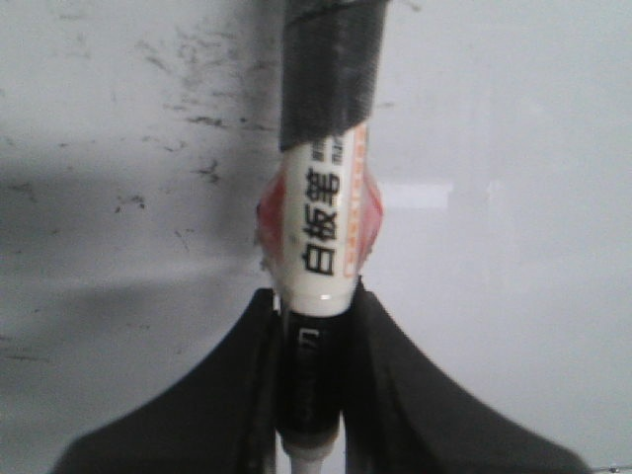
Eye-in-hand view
depth check: point (367, 357) beyond point (606, 30)? Reply YES or NO.
=> NO.
Point (434, 93): more than 94 millimeters from the lens or not? Reply YES or NO.
=> YES.
Between point (193, 55) and point (578, 145), which is nearer the lens? Tell me briefly.
=> Point (193, 55).
Please report the distance between the lens and point (456, 157). No need to be exact. Tell me briefly.
=> About 148 millimeters from the camera.
Point (488, 156) — depth? No need to be exact. Tell me briefly.
=> About 149 millimeters.
